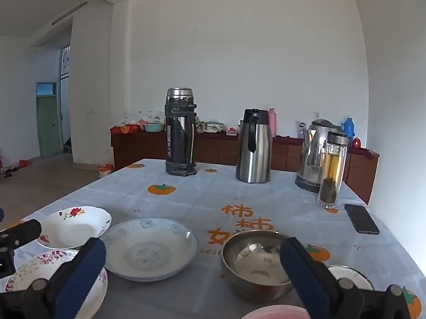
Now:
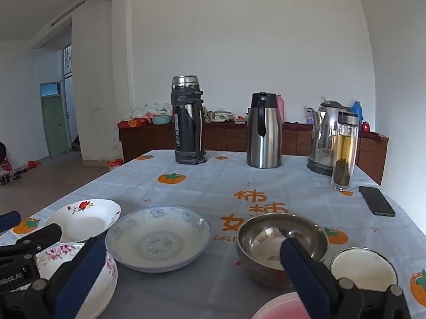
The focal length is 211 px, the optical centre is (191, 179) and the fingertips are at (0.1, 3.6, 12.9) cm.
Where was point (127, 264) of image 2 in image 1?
[116, 272]
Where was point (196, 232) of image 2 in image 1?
[183, 245]
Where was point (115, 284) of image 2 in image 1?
[105, 290]
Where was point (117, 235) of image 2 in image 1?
[108, 244]
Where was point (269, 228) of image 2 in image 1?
[252, 244]
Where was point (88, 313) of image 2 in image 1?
[82, 315]
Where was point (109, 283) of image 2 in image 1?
[100, 290]
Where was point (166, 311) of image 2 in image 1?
[154, 318]
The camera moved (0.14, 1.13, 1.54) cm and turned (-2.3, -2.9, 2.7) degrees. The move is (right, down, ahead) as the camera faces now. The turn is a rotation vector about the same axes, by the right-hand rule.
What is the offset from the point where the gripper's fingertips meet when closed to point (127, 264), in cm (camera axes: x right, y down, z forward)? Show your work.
In image 1: (116, 272)
Lens distortion: too large to triangulate
Depth by eye ≈ 25.9 cm
Right of the camera ≈ -8.7 cm
Down from the camera ≈ 11.5 cm
Offset = (right, down, depth) - fingertips = (-8.7, 11.5, 25.9) - (0.1, 3.6, 12.9) = (-8.8, 7.9, 13.0) cm
If I closed now, would that point be between the fingertips? no
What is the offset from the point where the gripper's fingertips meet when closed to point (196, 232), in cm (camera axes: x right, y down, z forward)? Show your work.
In image 1: (183, 245)
Lens distortion: small
Without the rotation = (183, 245) rotated by (2.3, 2.9, -2.7) degrees = (197, 236)
Disparity in y = 236 - 232 = 4 px, too small to triangulate
Depth by eye ≈ 35.8 cm
Right of the camera ≈ 0.9 cm
Down from the camera ≈ 9.2 cm
Offset = (right, down, depth) - fingertips = (0.9, 9.2, 35.8) - (0.1, 3.6, 12.9) = (0.8, 5.6, 22.9) cm
If I closed now, would that point be between the fingertips? no
